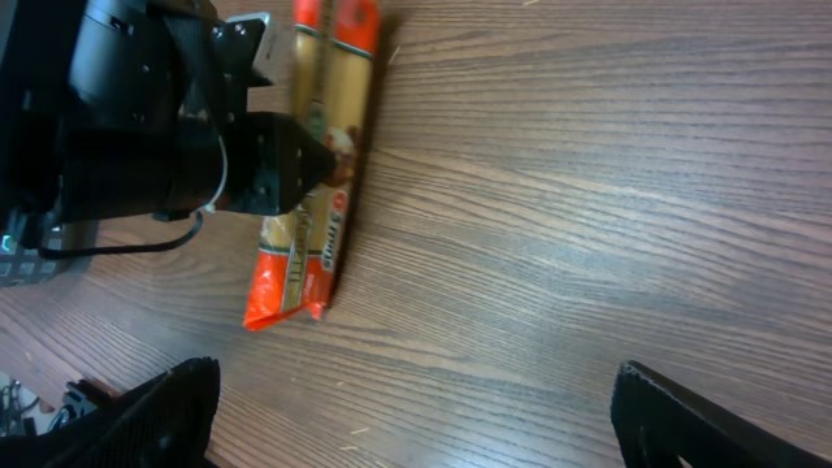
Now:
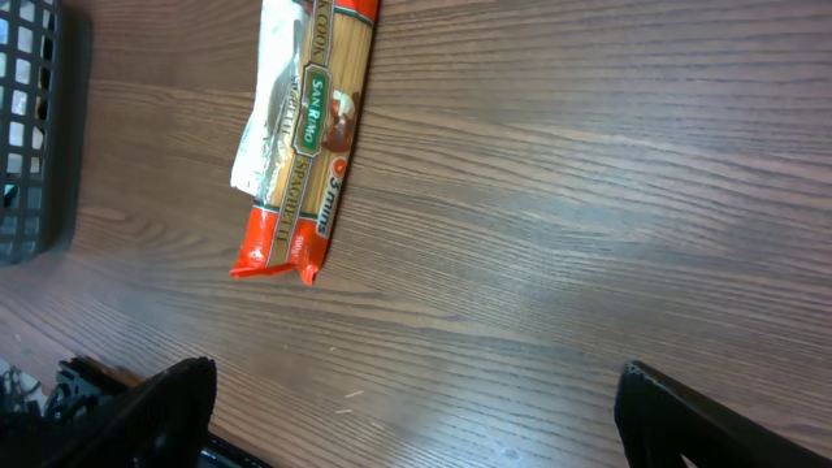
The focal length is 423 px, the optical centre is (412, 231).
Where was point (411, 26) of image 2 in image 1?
[430, 74]
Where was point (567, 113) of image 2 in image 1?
[578, 164]
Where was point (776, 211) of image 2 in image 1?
[783, 268]
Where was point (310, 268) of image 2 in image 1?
[320, 304]
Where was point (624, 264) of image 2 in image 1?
[633, 313]
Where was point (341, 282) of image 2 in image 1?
[351, 317]
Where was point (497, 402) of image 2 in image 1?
[503, 446]
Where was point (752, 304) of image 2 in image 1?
[760, 360]
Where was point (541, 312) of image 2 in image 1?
[549, 357]
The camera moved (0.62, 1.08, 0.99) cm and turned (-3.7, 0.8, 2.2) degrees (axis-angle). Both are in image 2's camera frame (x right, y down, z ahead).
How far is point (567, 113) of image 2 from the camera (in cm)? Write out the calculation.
In image 1: (578, 164)
Lens distortion: small
Without the rotation = (578, 164) rotated by (3.7, -0.8, -2.2) degrees = (570, 130)
Shift in y = 130 - 113 = 17 px
Pixels from centre = 130 - 231 = -101 px
Depth = (focal length × move down - pixels from centre × move ahead) / shift = (423 × 1.08 - (-101) × 0.99) / 17 = (456.84 - (-99.99)) / 17 = 556.83 / 17 = 32.8 cm
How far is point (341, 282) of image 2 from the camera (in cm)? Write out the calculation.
In image 1: (351, 317)
Lens distortion: small
Without the rotation = (351, 317) rotated by (3.7, -0.8, -2.2) degrees = (348, 291)
Shift in y = 291 - 282 = 9 px, too small to triangulate
Depth ≈ 39.9 cm
